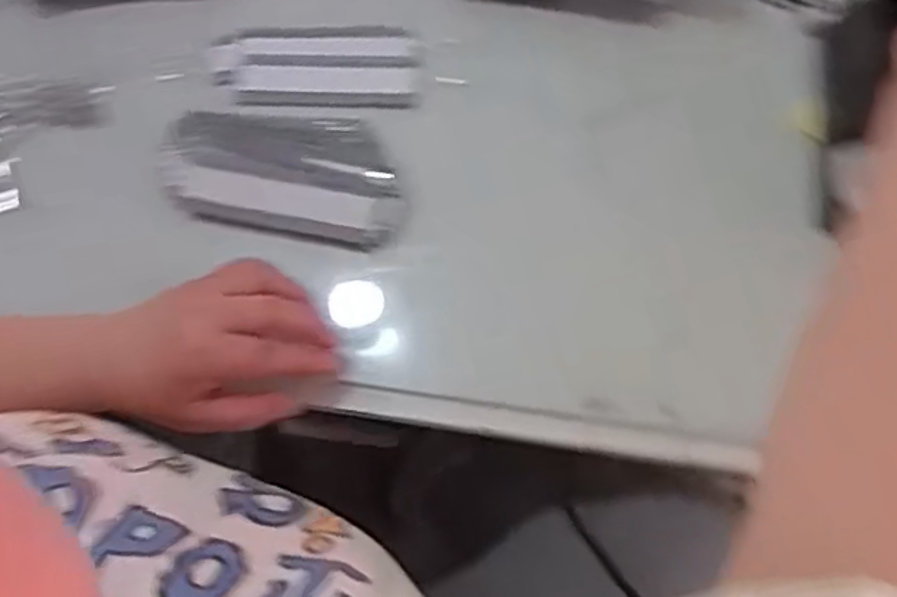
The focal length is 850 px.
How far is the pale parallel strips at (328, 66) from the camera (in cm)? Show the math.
Edge pixels: (209, 64), (422, 64)
Real size: about 15.1 cm
Size in pixels = 422 - 209 = 213 px
Depth = focal length * real size / size in pixels = 850 * 15.1 / 213 = 60.3 cm
